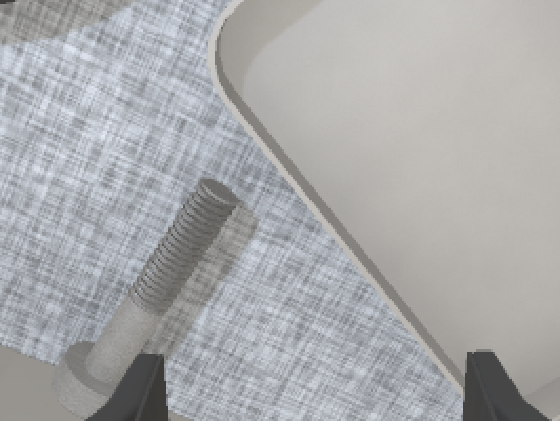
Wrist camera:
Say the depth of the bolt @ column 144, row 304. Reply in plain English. Approximately 10.8 inches.
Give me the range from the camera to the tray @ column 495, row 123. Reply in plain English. I'd say 10.6 inches.
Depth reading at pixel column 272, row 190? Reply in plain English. Roughly 11.1 inches.
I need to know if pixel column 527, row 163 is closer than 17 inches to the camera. Yes
